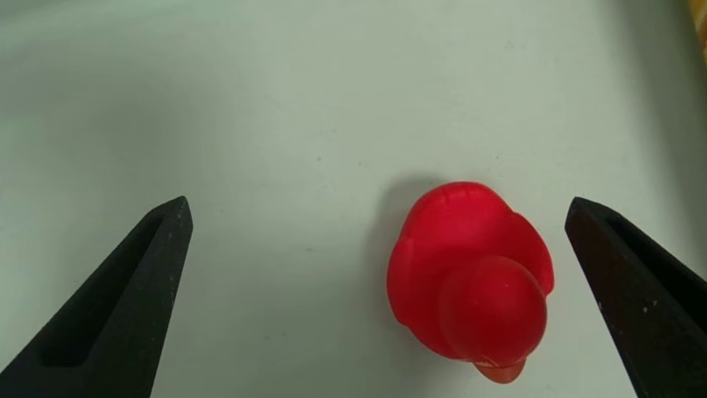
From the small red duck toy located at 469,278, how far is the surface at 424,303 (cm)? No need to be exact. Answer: approx. 2 centimeters
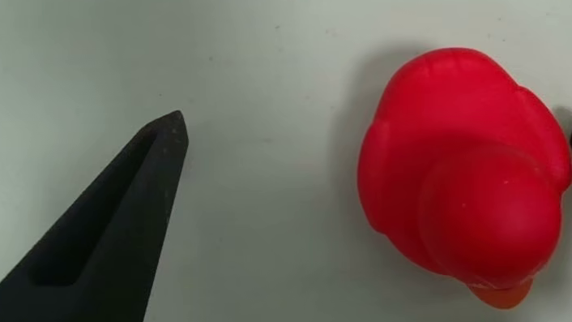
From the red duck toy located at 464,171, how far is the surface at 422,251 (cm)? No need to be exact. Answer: approx. 3 centimeters
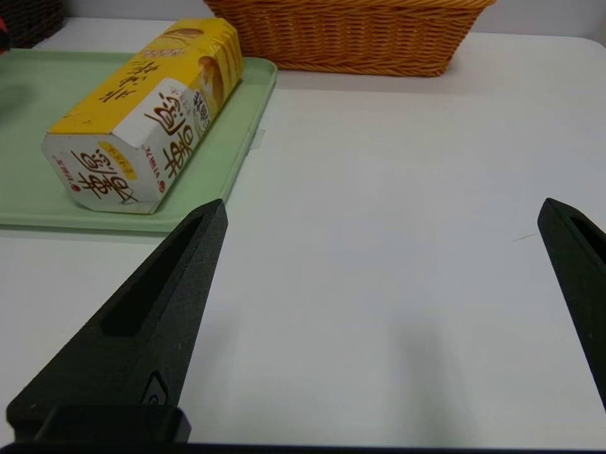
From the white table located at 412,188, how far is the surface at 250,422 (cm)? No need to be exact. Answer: approx. 19 centimeters
